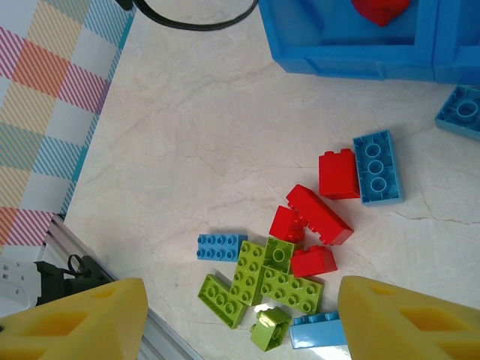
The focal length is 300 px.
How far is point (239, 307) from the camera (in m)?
0.329
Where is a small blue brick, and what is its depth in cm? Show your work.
Pixel: (215, 247)
Endpoints: (221, 260), (222, 234)
Apparent size = √((222 - 221)² + (260 - 234)²) = 26 px
Physical size ≈ 3.0 cm
Distance from the camera = focal length × physical size / apparent size = 300 × 3.0 / 26 = 34.6 cm
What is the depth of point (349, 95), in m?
0.313
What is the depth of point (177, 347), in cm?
38.3
